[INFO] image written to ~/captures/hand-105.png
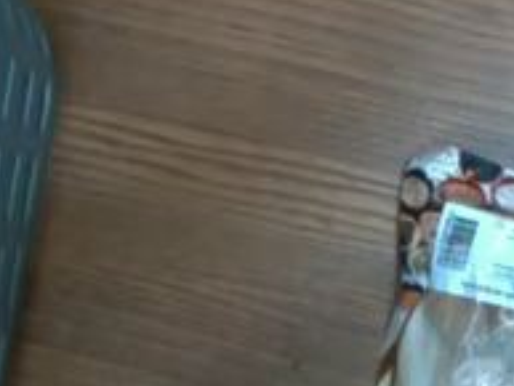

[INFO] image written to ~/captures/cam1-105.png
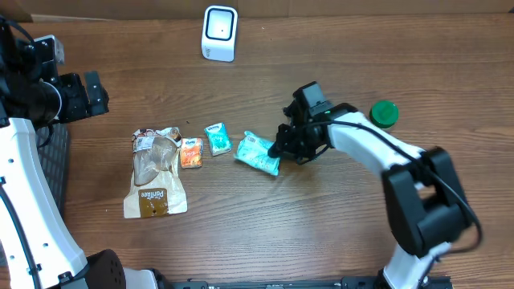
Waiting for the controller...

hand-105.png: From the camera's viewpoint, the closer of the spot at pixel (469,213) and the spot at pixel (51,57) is the spot at pixel (469,213).
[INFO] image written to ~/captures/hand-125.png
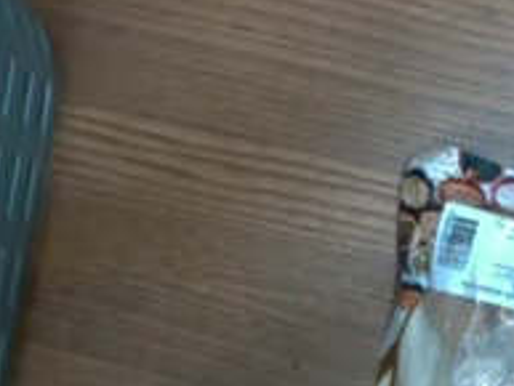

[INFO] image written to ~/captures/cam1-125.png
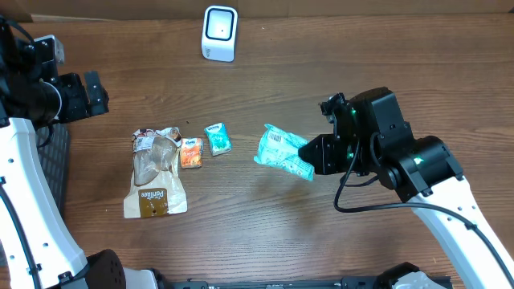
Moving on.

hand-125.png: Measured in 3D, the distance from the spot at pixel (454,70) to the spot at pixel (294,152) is 8.4 centimetres.
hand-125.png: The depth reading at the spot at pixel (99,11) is 42.8 centimetres.
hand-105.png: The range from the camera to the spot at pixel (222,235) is 41.3 centimetres.
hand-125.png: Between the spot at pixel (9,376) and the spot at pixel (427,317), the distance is 19.0 centimetres.
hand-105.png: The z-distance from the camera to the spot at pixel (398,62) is 40.4 centimetres.
